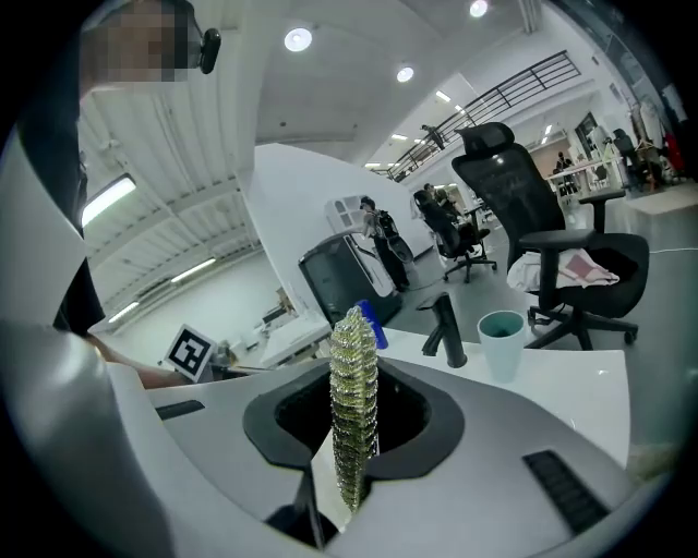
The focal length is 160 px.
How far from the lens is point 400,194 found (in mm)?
3966

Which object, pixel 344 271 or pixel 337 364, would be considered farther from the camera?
pixel 344 271

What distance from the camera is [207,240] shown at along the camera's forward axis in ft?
9.045

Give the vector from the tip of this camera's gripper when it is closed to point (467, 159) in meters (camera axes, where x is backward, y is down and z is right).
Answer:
(-0.456, -0.580, 0.497)

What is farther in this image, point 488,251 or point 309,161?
point 309,161

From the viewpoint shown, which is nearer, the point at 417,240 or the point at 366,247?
the point at 366,247

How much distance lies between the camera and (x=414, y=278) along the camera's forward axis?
2.563 metres

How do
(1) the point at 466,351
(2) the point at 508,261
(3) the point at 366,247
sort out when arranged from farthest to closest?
1. (3) the point at 366,247
2. (2) the point at 508,261
3. (1) the point at 466,351

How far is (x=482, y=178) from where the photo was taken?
54.1 cm

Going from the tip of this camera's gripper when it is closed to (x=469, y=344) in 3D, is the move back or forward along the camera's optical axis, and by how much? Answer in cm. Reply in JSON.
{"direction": "forward", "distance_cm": 23.4}

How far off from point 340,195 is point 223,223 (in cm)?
241.9

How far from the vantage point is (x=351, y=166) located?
3.345 meters

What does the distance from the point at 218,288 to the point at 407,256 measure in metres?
4.506

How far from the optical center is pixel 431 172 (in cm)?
449.5

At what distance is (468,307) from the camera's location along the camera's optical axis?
124.4 cm

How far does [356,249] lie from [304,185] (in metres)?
1.954

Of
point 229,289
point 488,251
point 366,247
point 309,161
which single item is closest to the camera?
point 366,247

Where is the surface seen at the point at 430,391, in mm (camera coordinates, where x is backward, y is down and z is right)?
(-61, 51, 32)

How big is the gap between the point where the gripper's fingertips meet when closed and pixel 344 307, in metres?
1.463

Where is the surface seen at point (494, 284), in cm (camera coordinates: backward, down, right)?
(-129.3, 7.6, 129.0)

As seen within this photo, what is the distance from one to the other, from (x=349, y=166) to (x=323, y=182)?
0.939 m

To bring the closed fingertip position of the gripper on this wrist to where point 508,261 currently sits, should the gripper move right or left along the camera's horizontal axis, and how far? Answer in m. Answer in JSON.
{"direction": "right", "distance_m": 0.630}

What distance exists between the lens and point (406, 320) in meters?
1.571

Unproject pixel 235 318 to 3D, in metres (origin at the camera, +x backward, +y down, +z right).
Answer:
(-3.613, 1.084, -3.178)

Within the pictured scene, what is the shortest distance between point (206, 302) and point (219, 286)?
21.83 inches

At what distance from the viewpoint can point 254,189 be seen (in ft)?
5.321

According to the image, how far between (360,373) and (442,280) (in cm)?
221.8
